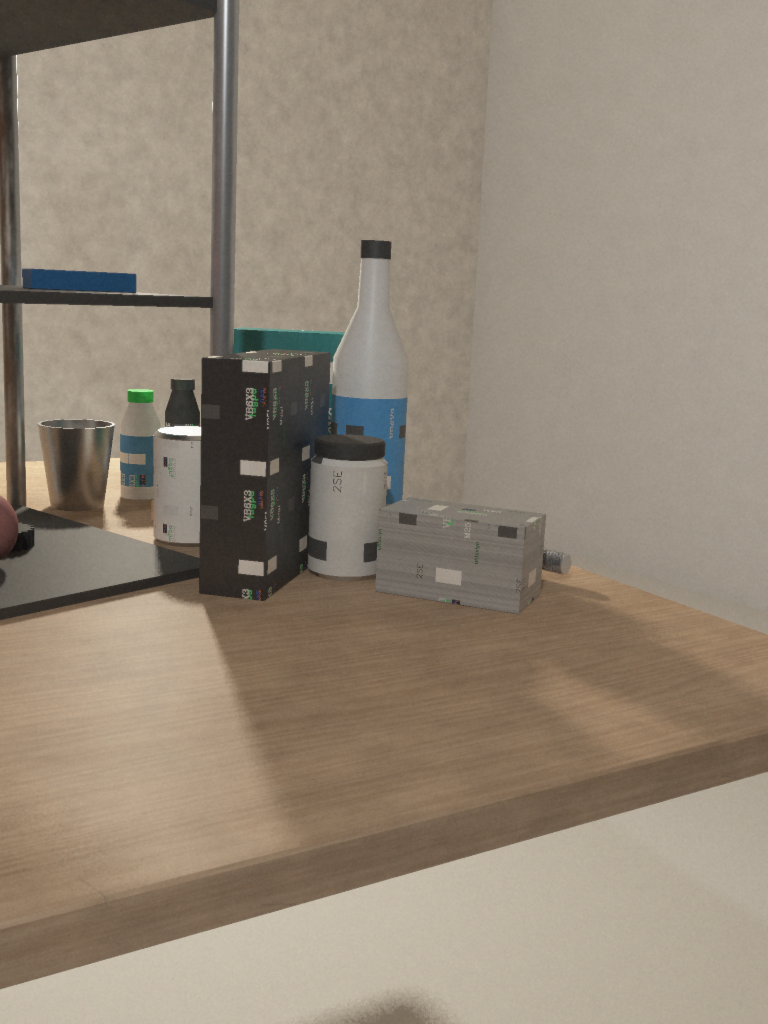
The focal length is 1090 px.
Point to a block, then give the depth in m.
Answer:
(78, 280), 0.919 m

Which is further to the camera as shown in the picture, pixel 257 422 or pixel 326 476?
pixel 326 476

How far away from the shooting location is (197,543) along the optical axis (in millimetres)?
1057

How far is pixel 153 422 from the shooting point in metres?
1.27

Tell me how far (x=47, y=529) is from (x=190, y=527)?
144 millimetres

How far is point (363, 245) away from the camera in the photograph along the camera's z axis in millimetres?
1056

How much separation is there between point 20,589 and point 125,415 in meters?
0.44

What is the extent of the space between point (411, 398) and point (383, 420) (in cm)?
377.1

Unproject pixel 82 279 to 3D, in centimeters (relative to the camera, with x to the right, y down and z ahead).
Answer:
(-25.6, -19.7, 92.1)

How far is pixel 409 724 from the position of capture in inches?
25.61

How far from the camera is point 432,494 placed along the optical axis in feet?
16.38

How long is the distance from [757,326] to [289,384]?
10.674ft

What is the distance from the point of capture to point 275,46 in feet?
13.43

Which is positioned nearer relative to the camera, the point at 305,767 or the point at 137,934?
the point at 137,934

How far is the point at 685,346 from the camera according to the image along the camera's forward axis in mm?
4041

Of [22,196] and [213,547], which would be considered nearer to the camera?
[213,547]

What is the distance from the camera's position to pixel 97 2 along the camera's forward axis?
85.5cm

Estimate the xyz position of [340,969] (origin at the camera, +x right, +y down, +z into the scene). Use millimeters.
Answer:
(-69, 728, 1728)
